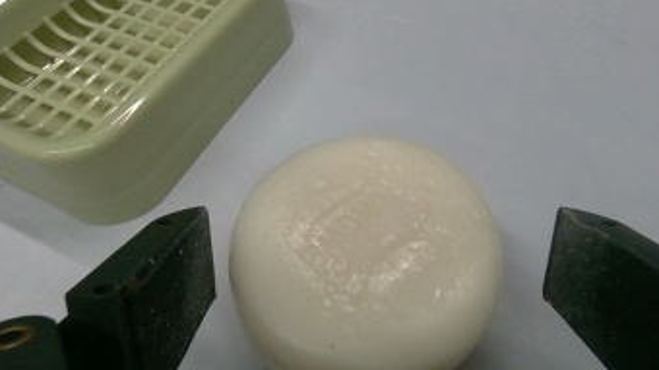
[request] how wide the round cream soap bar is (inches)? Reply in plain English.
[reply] I'd put it at 2.5 inches.
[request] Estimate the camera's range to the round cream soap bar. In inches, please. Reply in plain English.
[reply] The round cream soap bar sits about 3.6 inches away.
